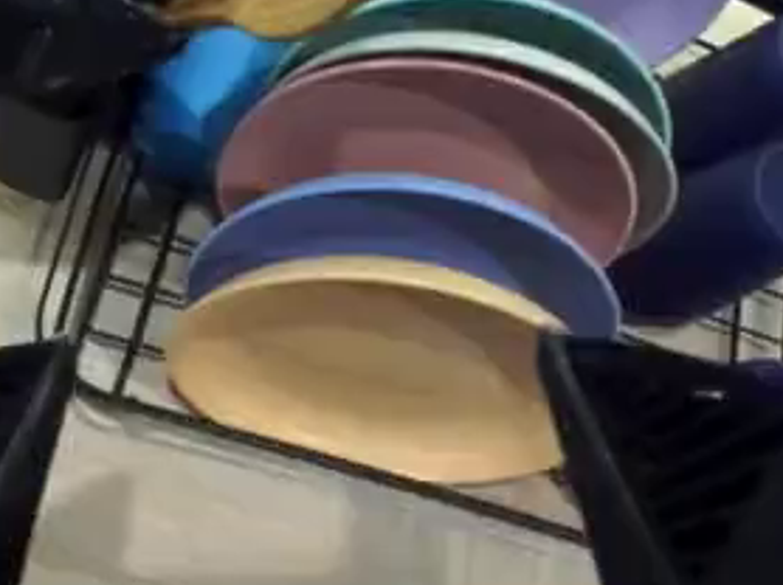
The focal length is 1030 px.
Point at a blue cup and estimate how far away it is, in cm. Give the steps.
Location: (759, 220)
Opposite edges: (696, 174), (754, 290)
Size in pixels = √((754 − 696)² + (290 − 174)²) = 130 px
Real size ≈ 6.0 cm
Distance from the camera = focal length × real size ÷ size in pixels = 1030 × 6.0 ÷ 130 = 47.5 cm
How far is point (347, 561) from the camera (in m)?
0.48
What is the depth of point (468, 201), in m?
0.35
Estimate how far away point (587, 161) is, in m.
0.41
